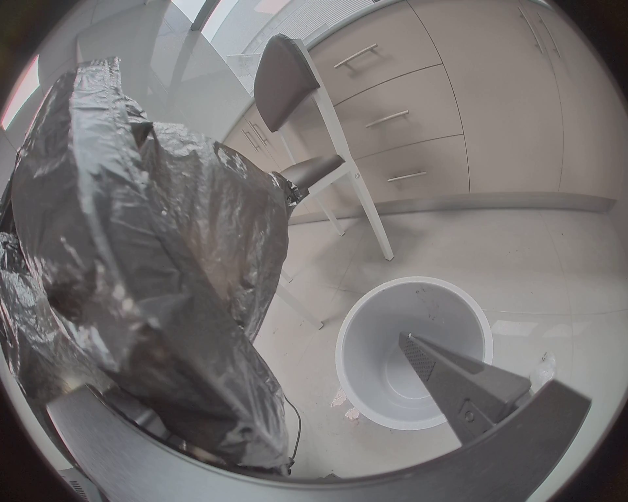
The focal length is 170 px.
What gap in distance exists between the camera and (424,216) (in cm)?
67.5

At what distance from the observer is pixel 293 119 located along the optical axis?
1.947 feet

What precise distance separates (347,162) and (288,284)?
0.641 metres

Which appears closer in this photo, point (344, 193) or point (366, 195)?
point (366, 195)

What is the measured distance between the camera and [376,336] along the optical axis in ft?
1.100

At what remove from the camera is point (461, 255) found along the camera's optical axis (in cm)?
46.3

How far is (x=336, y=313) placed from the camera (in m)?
0.589

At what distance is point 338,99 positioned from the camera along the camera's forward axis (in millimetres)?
463

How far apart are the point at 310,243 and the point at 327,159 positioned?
2.127ft

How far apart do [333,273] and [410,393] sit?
0.530 m

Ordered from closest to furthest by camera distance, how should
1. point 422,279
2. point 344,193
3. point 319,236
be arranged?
point 422,279 → point 344,193 → point 319,236

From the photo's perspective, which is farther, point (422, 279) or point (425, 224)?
point (425, 224)

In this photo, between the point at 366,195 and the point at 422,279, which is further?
the point at 366,195

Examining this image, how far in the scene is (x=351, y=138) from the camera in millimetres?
563

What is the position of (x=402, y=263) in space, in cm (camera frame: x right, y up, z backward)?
(32.8, -4.8, -58.4)

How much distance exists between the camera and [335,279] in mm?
712

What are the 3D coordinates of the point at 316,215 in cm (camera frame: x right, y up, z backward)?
(1.8, 23.2, -109.1)

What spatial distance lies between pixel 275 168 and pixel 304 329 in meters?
0.812

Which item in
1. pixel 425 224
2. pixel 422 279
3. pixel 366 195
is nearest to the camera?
pixel 422 279

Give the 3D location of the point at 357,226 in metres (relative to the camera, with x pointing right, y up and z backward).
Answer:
(0.233, 0.132, -0.891)

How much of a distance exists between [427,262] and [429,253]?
0.142ft

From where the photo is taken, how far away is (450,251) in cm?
49.8

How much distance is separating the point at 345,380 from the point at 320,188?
15.31 inches
